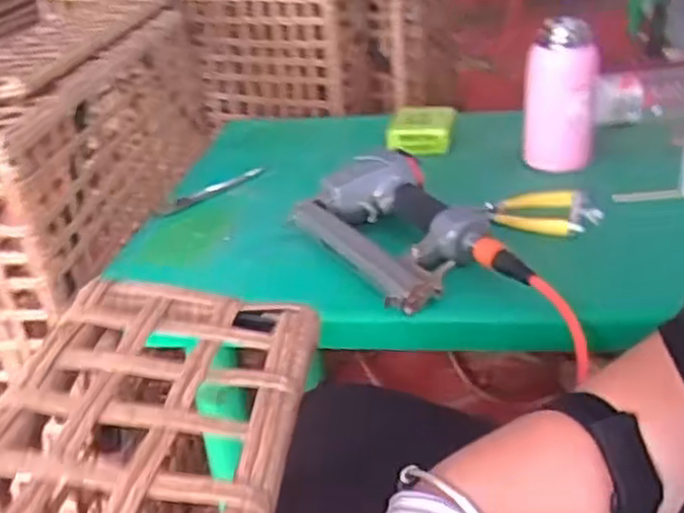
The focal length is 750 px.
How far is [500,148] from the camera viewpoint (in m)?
0.960

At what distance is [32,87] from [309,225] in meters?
0.312

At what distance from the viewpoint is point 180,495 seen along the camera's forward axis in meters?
0.299

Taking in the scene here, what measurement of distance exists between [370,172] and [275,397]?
479 millimetres

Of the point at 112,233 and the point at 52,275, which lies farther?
the point at 112,233

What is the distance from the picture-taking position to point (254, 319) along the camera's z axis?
420 millimetres

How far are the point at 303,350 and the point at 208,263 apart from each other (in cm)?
42.4

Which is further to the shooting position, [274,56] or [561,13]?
[561,13]

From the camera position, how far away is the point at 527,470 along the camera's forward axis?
360 mm

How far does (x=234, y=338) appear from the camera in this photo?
0.394 metres

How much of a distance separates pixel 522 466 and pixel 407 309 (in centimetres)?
30.7

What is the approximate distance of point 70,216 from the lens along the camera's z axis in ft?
2.603

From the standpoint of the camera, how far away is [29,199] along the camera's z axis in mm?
708

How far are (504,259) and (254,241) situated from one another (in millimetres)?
290

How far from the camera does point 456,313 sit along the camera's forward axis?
0.669 m

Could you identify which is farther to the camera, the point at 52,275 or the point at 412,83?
the point at 412,83

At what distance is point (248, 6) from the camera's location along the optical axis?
1.173 meters

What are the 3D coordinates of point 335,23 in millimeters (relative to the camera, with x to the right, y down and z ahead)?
(-9, -359, 1165)

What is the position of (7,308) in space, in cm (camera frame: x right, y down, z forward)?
(-34.1, 5.3, 76.9)

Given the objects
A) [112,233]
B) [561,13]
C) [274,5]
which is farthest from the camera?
[561,13]

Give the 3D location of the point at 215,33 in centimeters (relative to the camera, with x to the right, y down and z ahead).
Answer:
(-20.7, -36.4, 123.4)

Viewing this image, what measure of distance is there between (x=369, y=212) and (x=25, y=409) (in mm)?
509

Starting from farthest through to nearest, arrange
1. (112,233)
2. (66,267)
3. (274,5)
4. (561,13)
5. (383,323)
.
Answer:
1. (561,13)
2. (274,5)
3. (112,233)
4. (66,267)
5. (383,323)
